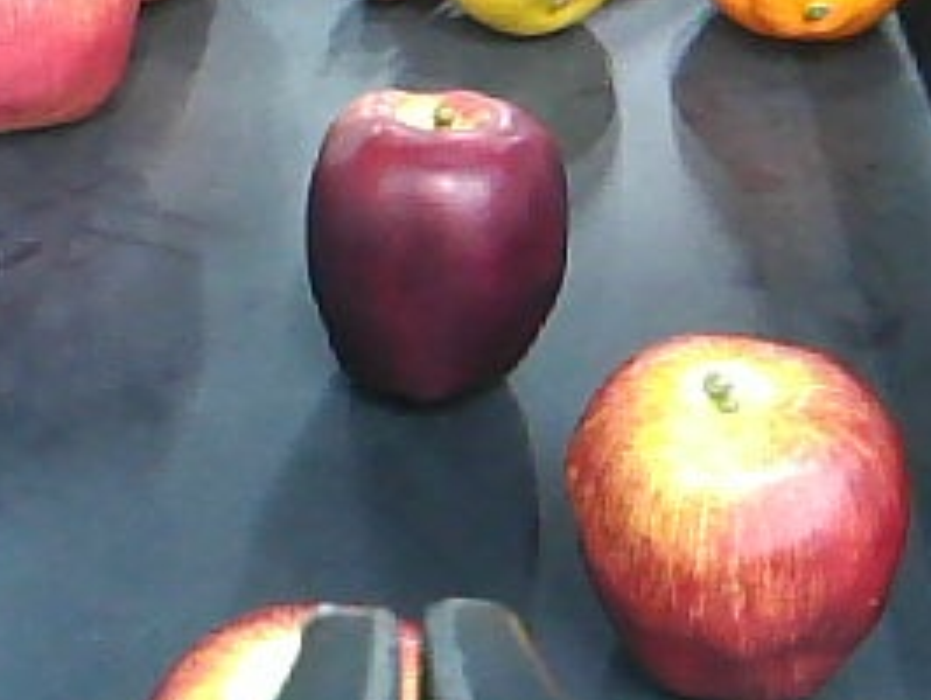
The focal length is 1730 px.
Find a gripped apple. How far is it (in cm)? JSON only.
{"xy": [736, 481], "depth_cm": 36.5}
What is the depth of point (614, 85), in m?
0.65
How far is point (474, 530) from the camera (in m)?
0.45
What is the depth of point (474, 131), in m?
0.46
